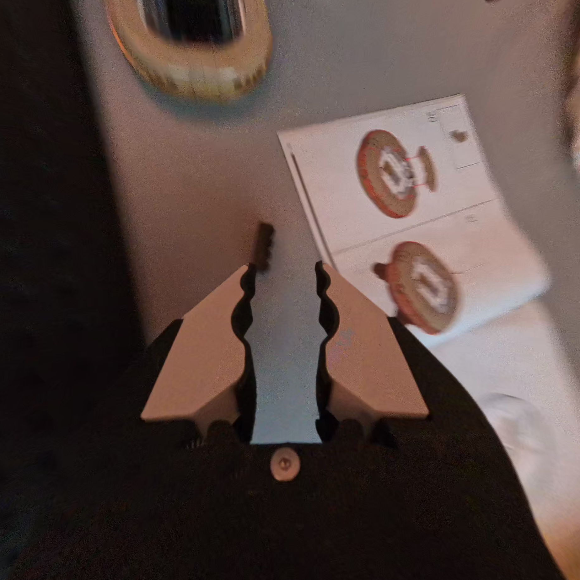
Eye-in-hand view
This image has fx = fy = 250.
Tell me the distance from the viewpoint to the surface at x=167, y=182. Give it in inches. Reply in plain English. The surface at x=167, y=182 has a depth from the camera of 6.8 inches.
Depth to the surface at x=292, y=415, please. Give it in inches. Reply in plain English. The depth of the surface at x=292, y=415 is 7.0 inches.
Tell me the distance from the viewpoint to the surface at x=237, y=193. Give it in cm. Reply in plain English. The depth of the surface at x=237, y=193 is 18.1 centimeters.
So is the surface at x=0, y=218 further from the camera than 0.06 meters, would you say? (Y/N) Y
